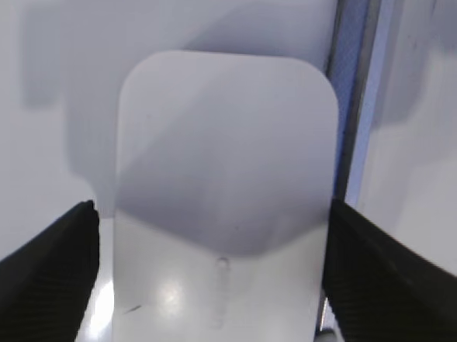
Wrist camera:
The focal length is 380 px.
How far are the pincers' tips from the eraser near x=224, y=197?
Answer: 15 mm
